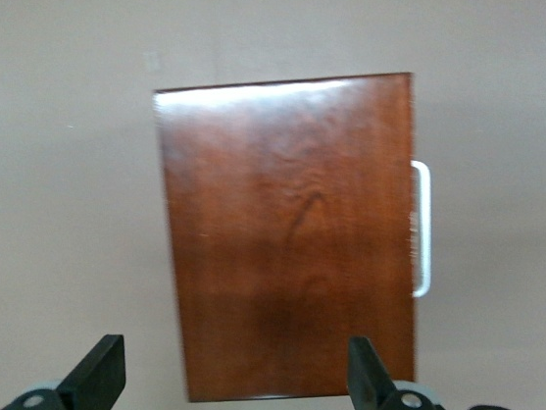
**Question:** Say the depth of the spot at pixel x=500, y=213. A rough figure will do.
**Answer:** 61 centimeters

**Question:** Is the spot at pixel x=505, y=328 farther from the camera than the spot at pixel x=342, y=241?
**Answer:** Yes

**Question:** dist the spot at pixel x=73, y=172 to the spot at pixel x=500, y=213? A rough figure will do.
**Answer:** 68 centimeters

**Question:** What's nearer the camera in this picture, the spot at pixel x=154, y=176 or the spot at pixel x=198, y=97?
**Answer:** The spot at pixel x=198, y=97

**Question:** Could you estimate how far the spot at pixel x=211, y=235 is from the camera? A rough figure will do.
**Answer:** 40 centimeters

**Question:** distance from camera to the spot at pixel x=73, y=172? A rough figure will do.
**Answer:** 59 centimeters

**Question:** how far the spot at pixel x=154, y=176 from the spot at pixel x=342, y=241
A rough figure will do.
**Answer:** 33 centimeters

